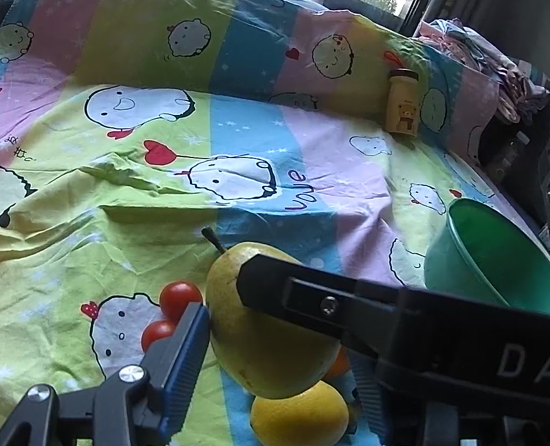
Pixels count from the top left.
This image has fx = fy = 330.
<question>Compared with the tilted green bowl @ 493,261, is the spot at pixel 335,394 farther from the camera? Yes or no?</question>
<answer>no</answer>
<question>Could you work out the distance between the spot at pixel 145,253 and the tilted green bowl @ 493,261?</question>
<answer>16.2 in</answer>
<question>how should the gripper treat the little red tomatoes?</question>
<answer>Grip very lightly, they squash easily.</answer>
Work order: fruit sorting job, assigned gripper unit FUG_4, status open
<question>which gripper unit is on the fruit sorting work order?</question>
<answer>FUG_4</answer>
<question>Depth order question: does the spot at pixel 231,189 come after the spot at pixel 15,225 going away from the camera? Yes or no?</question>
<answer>yes</answer>
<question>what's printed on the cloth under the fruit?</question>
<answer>It has white cartoon chicken-like figures and red hearts on pastel stripes of green, blue and pink.</answer>
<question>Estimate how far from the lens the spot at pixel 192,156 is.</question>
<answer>14.8 in</answer>
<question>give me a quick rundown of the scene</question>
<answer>A black gripper is reaching over a bed-like surface covered with a colourful cartoon-print cloth, with a pear-like yellow fruit at its jaws. Small red tomatoes and a yellow lemon-like fruit sit close by, and a green bowl is on the right. Farther back there's a jar-like container and a pile of fabric.</answer>
